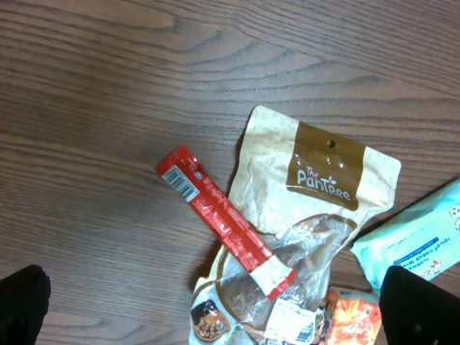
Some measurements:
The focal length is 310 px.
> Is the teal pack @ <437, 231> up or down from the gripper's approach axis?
down
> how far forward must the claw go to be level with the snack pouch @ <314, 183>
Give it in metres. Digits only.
0.164
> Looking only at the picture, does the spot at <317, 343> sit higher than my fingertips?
No.
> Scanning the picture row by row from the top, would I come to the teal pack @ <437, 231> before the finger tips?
Yes.
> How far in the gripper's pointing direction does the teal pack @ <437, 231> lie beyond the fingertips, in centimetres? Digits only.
16.9
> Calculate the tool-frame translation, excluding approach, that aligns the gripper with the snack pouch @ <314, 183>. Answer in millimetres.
right: 89 and down: 52
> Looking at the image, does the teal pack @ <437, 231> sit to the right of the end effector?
Yes.
